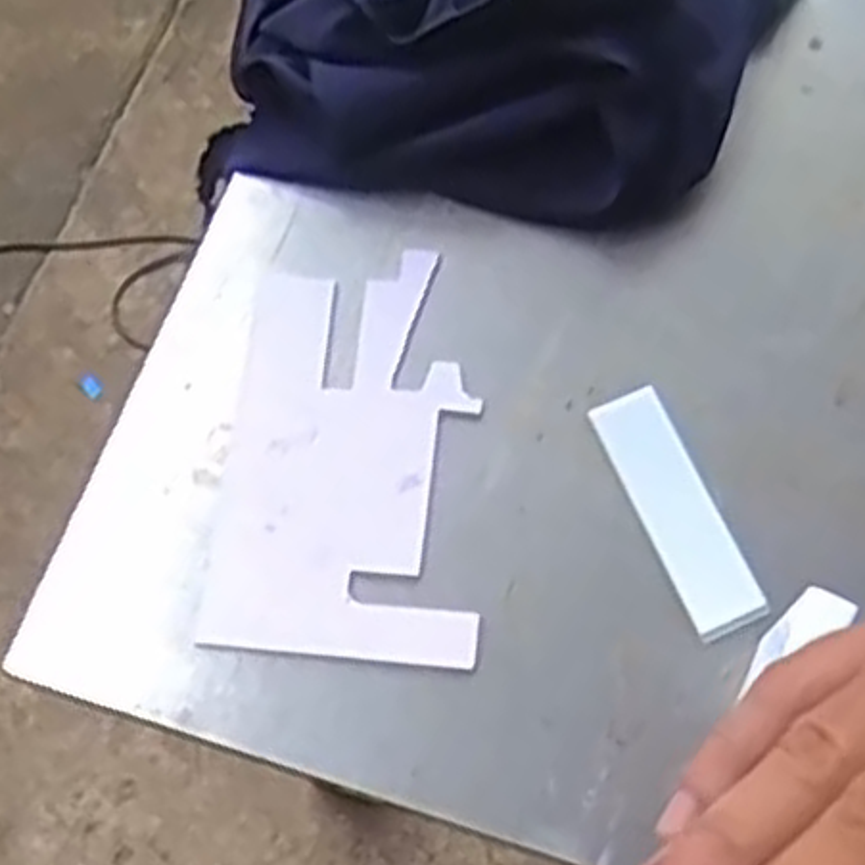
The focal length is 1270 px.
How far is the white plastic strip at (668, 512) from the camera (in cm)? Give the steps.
Edge pixels: (617, 398), (737, 627)
Physical size ≈ 13.6 cm
Size in pixels = √((737 - 617)² + (627 - 398)²) = 259 px
Distance = focal length × physical size / size in pixels = 1270 × 13.6 / 259 = 66.7 cm
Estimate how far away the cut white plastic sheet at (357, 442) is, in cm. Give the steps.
Edge pixels: (414, 248), (414, 667)
Physical size ≈ 22.3 cm
Size in pixels = 667 - 248 = 419 px
Distance = focal length × physical size / size in pixels = 1270 × 22.3 / 419 = 67.6 cm
